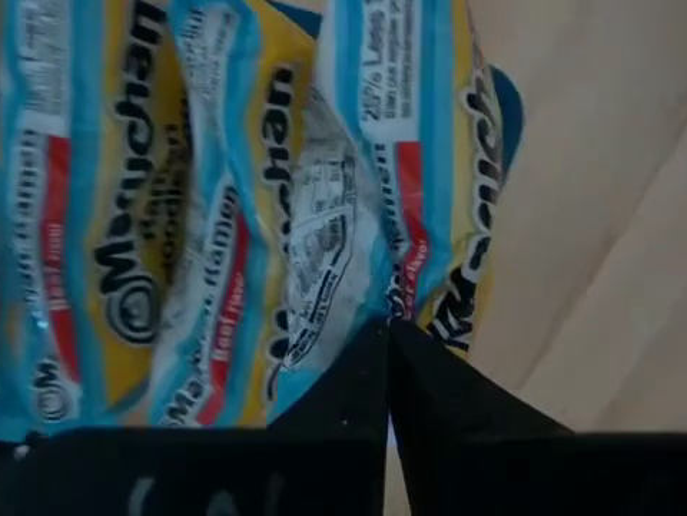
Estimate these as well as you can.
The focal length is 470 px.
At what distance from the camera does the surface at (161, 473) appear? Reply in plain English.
Somewhere near 35 mm.

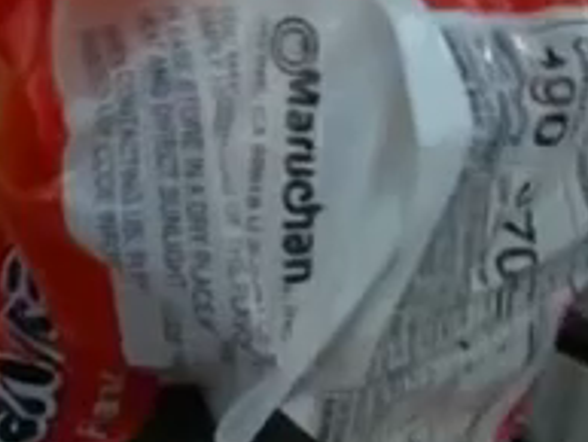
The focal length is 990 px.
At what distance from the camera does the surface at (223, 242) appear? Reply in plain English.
Somewhere near 96 mm.

